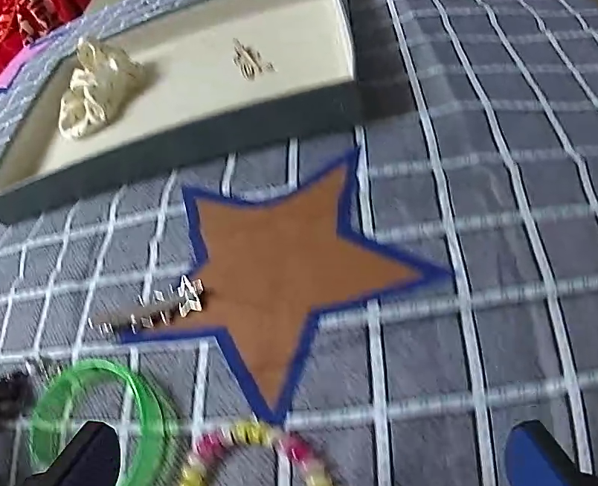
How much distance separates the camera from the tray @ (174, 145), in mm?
268 millimetres
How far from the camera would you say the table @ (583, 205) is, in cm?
19.5 centimetres
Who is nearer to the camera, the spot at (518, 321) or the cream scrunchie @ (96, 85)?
The spot at (518, 321)
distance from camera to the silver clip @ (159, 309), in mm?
219 millimetres
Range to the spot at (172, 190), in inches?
10.8 inches
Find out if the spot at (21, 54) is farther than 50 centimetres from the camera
Yes
